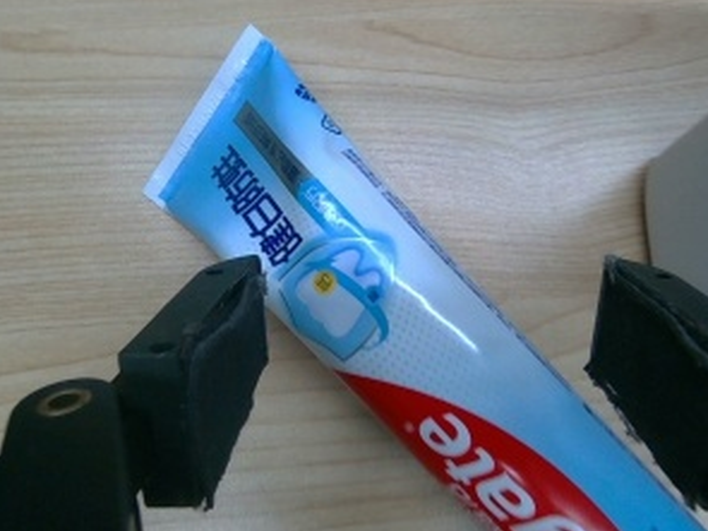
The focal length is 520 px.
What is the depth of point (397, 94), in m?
0.168
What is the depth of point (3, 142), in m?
0.158
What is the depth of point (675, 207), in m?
0.140
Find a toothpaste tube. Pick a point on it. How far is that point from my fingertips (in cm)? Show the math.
Where the fingertips would meet: at (426, 297), depth ≈ 11.4 cm
Toothpaste tube: at (262, 181), depth ≈ 13.6 cm
Ahead = object depth − fingertip depth = 13.6 − 11.4 = 2.2 cm
Right of the fingertips ≈ -4.1 cm
Down from the fingertips ≈ -2.9 cm
Total distance = √(ahead² + right² + down²) = √(2.2² + (-4.1)² + (-2.9)²) = 5.5 cm
